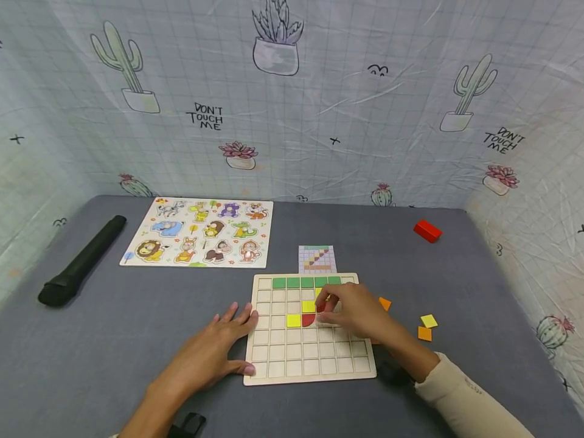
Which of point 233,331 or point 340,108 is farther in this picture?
point 340,108

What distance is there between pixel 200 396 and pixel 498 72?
2.619ft

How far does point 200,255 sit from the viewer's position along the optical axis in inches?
25.81

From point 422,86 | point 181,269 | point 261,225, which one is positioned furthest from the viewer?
point 261,225

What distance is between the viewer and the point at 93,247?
2.135 ft

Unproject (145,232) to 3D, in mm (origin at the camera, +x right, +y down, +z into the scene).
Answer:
(-335, 33, 701)

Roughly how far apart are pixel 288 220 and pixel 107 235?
1.328 feet

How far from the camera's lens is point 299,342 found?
51.8 centimetres

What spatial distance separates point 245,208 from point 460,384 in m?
0.60

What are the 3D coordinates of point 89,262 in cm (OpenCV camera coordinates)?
(-41.0, 9.7, 63.1)

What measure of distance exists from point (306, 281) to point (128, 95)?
1.735ft

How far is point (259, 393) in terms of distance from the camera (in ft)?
1.51

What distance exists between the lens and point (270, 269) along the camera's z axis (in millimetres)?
630

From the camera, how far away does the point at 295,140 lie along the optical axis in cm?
62.7

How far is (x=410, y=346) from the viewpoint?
40.2 centimetres

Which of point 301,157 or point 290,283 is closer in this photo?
point 290,283

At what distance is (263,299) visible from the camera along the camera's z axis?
577 mm

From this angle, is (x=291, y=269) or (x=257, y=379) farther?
(x=291, y=269)

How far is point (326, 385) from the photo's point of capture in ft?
1.53

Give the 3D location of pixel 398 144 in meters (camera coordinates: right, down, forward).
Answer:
(0.240, -0.186, 0.624)

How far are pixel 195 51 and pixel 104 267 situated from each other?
19.53 inches

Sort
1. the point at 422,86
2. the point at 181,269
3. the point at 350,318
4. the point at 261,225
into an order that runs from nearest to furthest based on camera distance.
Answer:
the point at 350,318, the point at 422,86, the point at 181,269, the point at 261,225

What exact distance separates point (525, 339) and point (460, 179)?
1.375ft
